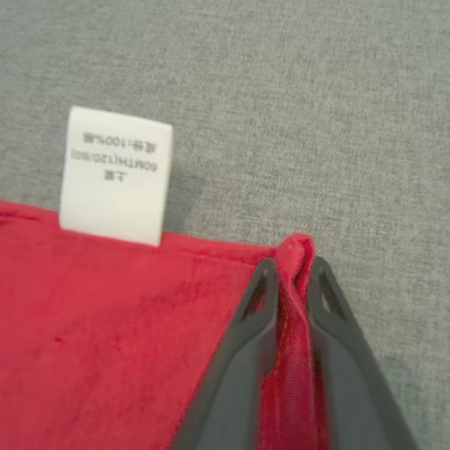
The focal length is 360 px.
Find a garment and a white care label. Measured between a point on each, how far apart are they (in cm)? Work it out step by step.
Garment: at (17, 336), depth ≈ 9.1 cm
White care label: at (118, 150), depth ≈ 9.2 cm
Gap across the image ≈ 5.4 cm
Depth gap = 9.2 − 9.1 = 0.1 cm
Distance = √(gap across the image² + depth gap²) = √(5.4² + 0.1²) = 5.4 cm
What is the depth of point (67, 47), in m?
0.137
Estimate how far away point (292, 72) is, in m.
0.131
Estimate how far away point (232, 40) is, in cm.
13.8
